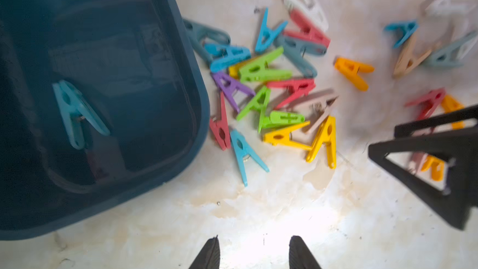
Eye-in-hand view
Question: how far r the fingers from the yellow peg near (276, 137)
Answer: 5 inches.

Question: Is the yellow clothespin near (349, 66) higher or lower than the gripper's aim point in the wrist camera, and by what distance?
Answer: 3 inches up.

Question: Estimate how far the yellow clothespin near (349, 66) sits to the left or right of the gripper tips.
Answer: 5 inches to the right.

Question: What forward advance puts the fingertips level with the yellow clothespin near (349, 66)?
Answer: 7 inches.

